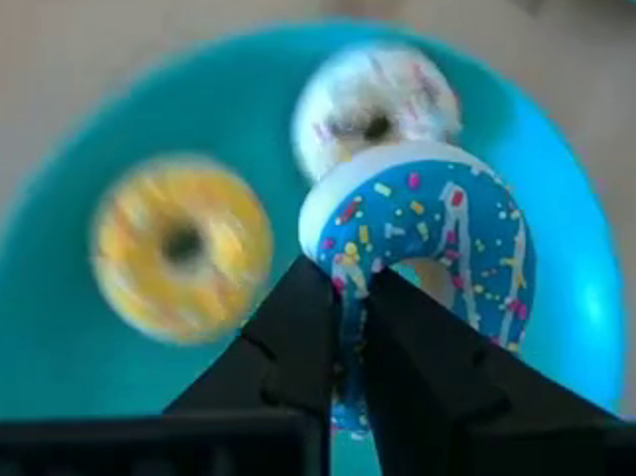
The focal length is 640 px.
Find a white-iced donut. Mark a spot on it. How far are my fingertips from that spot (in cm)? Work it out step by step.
Where the fingertips would meet: pixel (353, 288), depth ≈ 11.0 cm
White-iced donut: pixel (378, 97), depth ≈ 19.9 cm
Ahead = object depth − fingertip depth = 19.9 − 11.0 = 8.9 cm
Right of the fingertips ≈ 1.6 cm
Down from the fingertips ≈ -4.4 cm
Total distance = √(ahead² + right² + down²) = √(8.9² + 1.6² + (-4.4)²) = 10.1 cm
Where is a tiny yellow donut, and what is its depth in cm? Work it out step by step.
Location: (180, 220)
Edges: (136, 328), (222, 168)
Span in pixels = √((222 − 136)² + (328 − 168)²) = 182 px
Actual span ≈ 5.6 cm
Distance = focal length × actual span / span in pixels = 640 × 5.6 / 182 = 19.7 cm
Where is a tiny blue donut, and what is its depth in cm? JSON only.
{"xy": [413, 208], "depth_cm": 10.3}
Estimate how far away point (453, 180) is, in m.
0.106
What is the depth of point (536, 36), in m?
0.263
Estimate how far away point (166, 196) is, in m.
0.198
